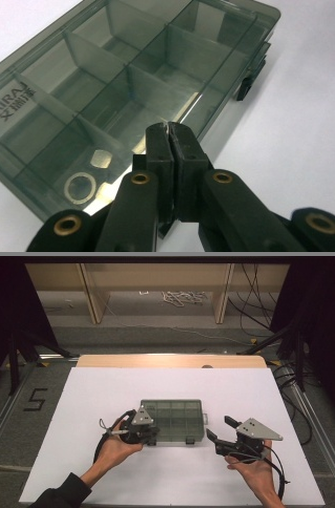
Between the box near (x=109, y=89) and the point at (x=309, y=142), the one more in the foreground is the box near (x=109, y=89).
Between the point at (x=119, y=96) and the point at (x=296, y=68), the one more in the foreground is the point at (x=119, y=96).
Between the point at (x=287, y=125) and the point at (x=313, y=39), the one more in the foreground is the point at (x=287, y=125).
